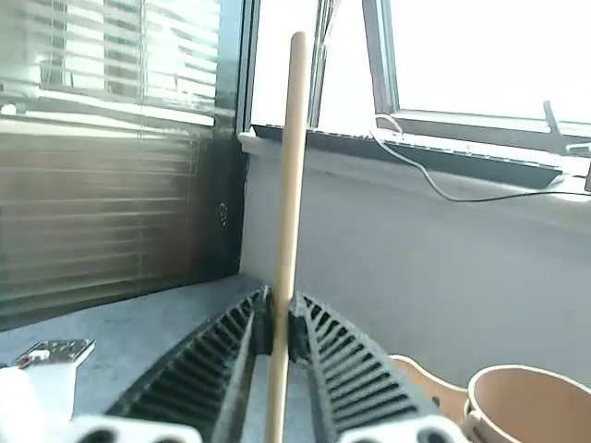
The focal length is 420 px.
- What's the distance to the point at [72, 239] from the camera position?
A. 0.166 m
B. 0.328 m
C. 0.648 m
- C.
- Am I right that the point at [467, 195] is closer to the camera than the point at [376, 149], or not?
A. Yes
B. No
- A.
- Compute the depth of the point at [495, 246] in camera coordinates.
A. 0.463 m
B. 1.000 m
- A.
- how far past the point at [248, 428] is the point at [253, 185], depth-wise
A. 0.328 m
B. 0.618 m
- A.
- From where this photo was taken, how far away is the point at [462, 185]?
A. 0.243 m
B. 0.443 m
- B.
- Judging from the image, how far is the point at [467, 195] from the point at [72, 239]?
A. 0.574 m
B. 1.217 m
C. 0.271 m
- A.
